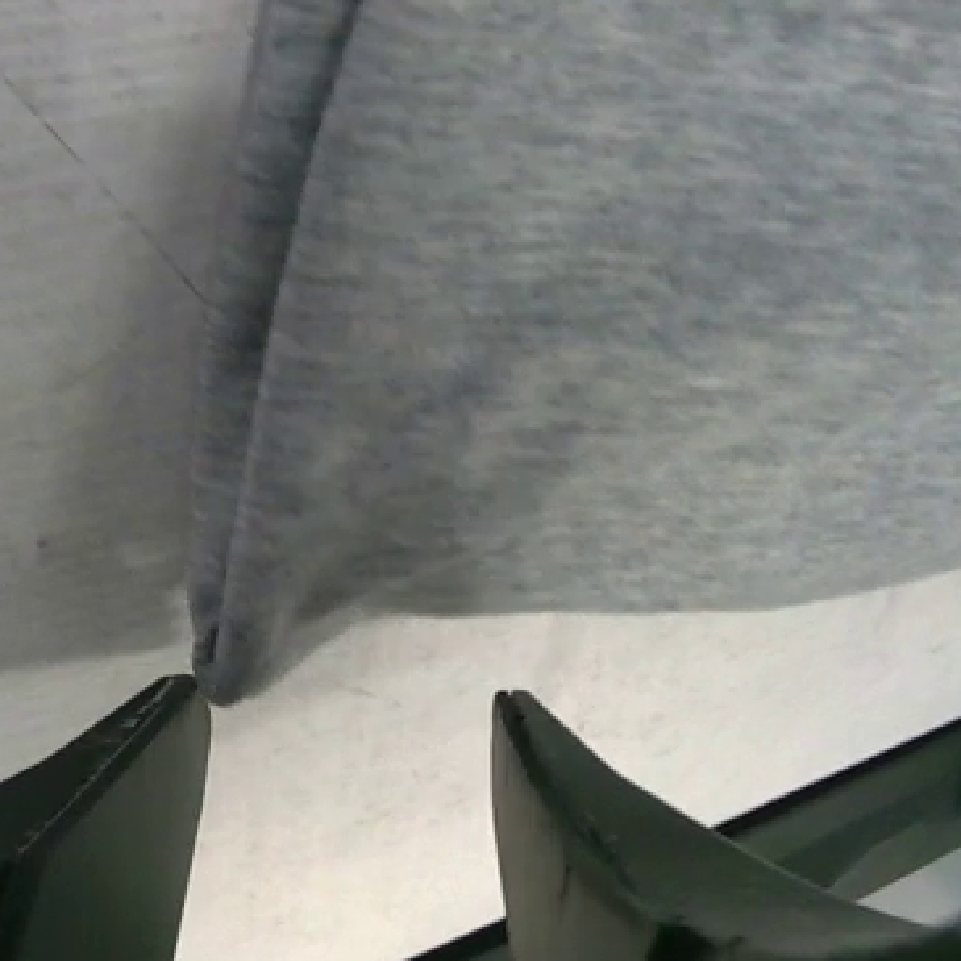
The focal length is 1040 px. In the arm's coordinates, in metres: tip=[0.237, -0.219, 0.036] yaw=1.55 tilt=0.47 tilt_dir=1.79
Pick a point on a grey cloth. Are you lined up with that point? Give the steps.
Grey cloth: at (662, 277)
Spot straight below the gripper: (296, 626)
Gap right in the image: about 0.054 m
Gap up in the image: about 0.049 m
Image right, in the arm's axes = (cos(yaw), sin(yaw)) = (cos(1.55), sin(1.55)) = (0.021, 1.000)
Image up, in the arm's axes = (-sin(yaw), cos(yaw)) = (-1.000, 0.021)
Move = gap right * image right + gap up * image up = 0.054 * (0.021, 1.000) + 0.049 * (-1.000, 0.021) = (-0.048, 0.055) m
Target = tip + move = (0.237, -0.219) + (-0.048, 0.055) = (0.189, -0.164) m
Distance to move = sqrt((-0.048)^2 + 0.055^2) = 0.073 m
Lined up (within 0.02 m)? 0.073 >= 0.02, so no
